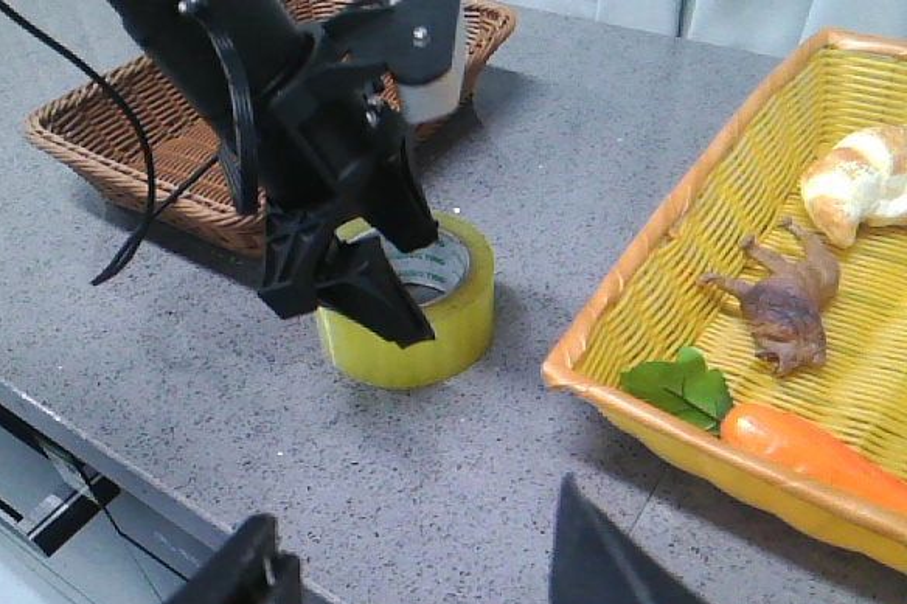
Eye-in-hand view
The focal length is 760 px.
1. how far left or right do the fingers have to go to be in line with the small brown toy animal at (780, 306)
[A] right by 194 mm [B] left by 194 mm
A
2. how far forward must the claw go to be level with the small brown toy animal at (780, 306)
[A] 628 mm [B] 297 mm
B
3. Is the carrot at (788, 438) within a radius of 130 mm around the gripper fingertips?
[A] Yes [B] No
B
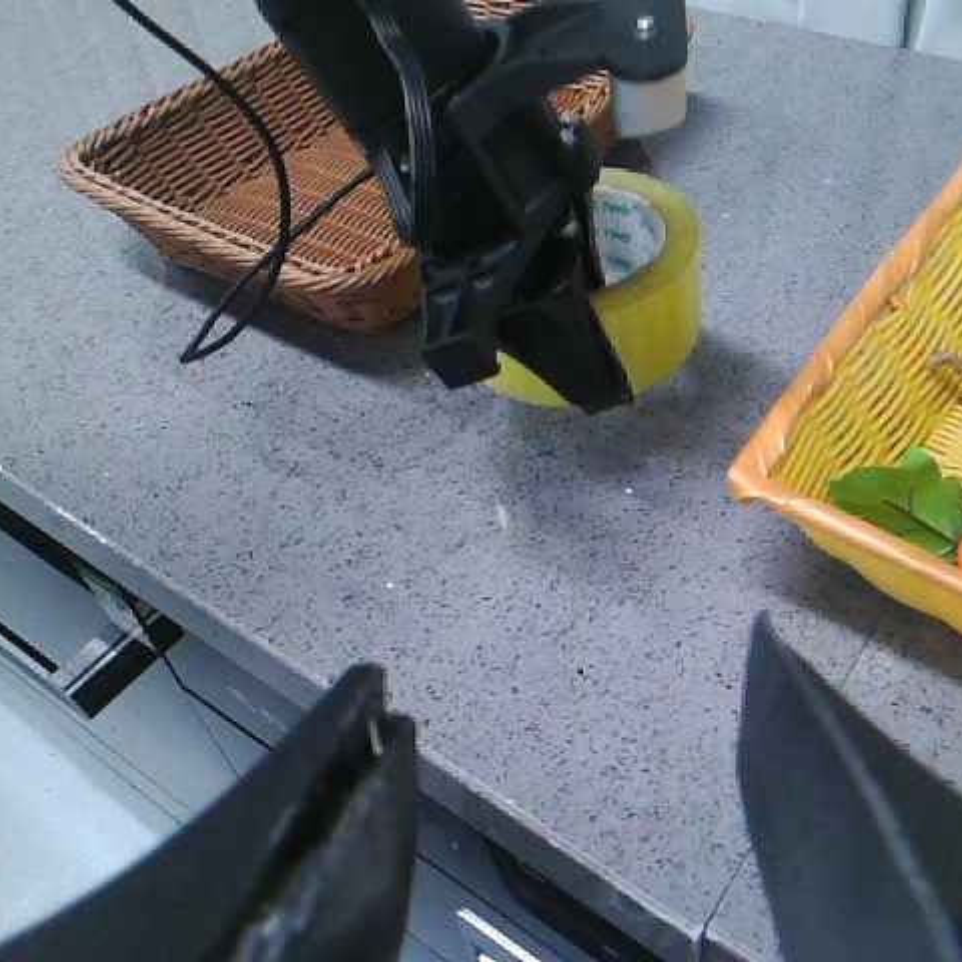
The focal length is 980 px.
4. how far left or right do the fingers have to go to be in line with the tape at (644, 219)
[A] left by 34 mm [B] right by 34 mm
B
5. how far forward must the claw go to be level with the tape at (644, 219)
[A] 123 mm [B] 332 mm [C] 202 mm
B
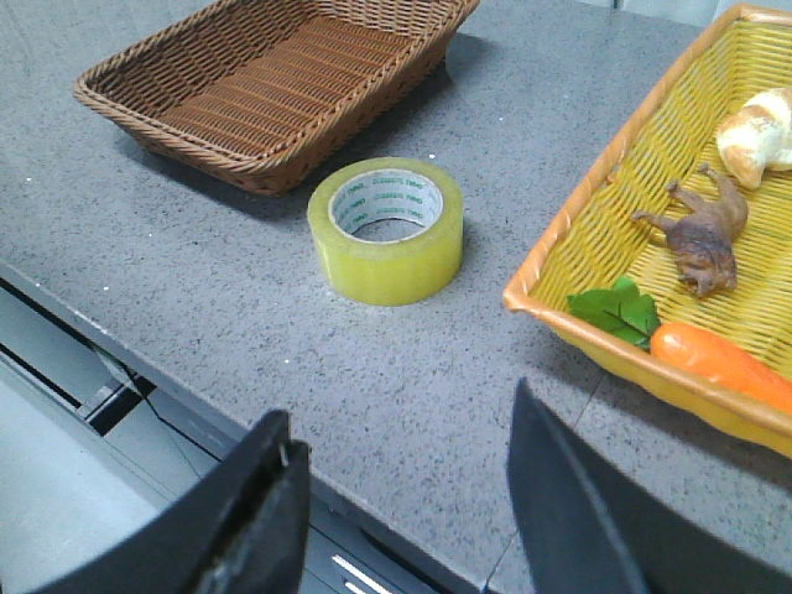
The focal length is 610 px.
6. how far left or right do the fingers have to go to be in line with the small brown toy animal at (699, 238)
[A] left by 194 mm [B] right by 194 mm
B
7. how far forward must the claw go to be level with the green leaf at (623, 312)
[A] 112 mm [B] 225 mm
B
